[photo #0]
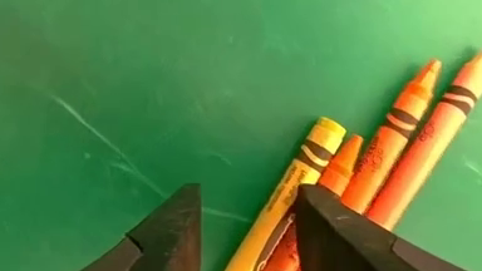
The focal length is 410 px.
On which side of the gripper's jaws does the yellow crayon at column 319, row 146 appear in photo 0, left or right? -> Right.
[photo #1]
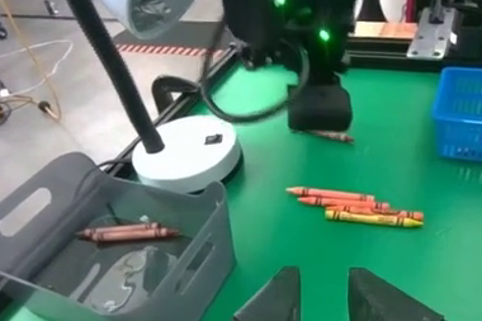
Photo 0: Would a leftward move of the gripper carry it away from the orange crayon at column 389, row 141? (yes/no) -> Yes.
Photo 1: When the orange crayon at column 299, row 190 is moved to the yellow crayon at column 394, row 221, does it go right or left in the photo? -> Right.
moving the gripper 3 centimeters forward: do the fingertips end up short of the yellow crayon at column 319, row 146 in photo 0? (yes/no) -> No.
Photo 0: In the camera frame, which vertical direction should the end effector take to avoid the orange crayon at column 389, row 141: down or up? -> Down.
